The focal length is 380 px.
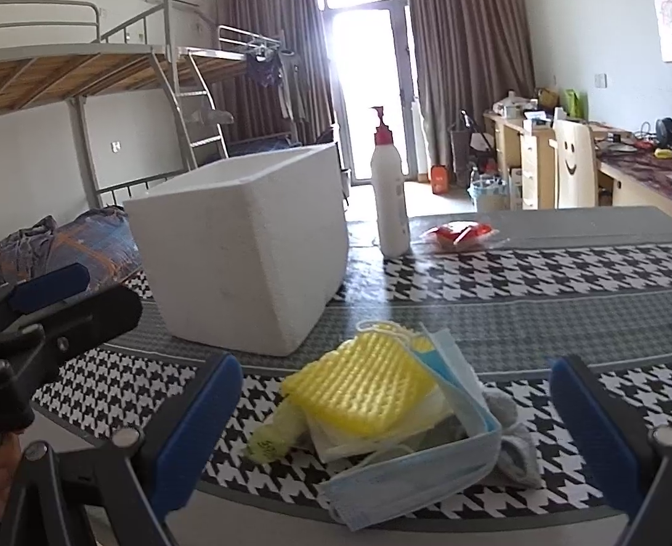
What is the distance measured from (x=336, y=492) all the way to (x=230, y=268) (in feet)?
0.671

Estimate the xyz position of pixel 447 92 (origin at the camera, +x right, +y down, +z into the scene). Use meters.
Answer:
(1.069, -1.802, 3.333)

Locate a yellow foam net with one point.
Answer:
(360, 380)

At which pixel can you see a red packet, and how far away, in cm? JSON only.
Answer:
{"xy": [459, 235], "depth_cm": 47.8}

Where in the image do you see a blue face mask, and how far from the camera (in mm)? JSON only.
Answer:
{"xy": [425, 470], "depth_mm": 166}

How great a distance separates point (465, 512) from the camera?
0.173 m

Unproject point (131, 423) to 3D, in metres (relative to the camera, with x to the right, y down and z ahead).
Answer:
(-0.183, 0.131, 0.278)

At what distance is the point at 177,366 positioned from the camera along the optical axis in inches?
13.90

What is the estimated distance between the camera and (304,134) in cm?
381.9

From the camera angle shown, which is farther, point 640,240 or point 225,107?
point 225,107

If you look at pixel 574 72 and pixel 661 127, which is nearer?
pixel 661 127

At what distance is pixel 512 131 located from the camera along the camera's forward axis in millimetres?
2334

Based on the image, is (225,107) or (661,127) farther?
(225,107)

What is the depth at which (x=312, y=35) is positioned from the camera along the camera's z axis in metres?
3.362

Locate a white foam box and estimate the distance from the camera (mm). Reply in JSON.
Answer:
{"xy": [247, 235], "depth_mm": 290}

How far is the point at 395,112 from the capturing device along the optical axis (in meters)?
3.717

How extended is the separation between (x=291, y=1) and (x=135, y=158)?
2.288 meters

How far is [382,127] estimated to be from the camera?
448mm

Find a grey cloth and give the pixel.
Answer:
[509, 435]

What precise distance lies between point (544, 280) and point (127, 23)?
261.2 cm

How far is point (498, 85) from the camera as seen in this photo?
3.172 m

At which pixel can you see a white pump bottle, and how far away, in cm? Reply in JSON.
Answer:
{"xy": [387, 193], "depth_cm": 46.0}

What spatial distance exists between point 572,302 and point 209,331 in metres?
0.367
